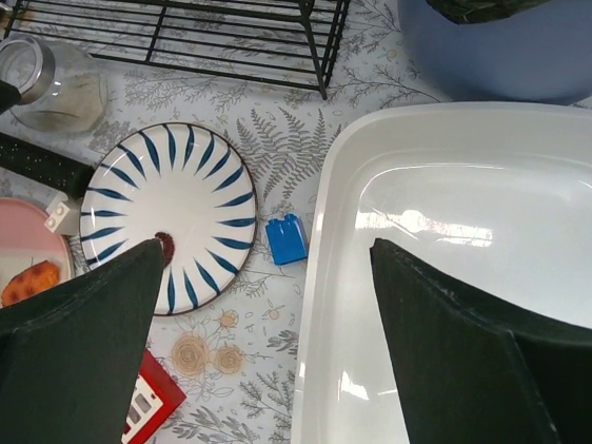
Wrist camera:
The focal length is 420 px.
Quick check: fingertips to the blue block, along the approach axis, how far? roughly 5.3 inches
Quick check: fingertips to the plate at 175,185, along the approach axis, how far? roughly 8.4 inches
Lateral offset direction of the plate at 175,185 relative to the TCP: left or right? left
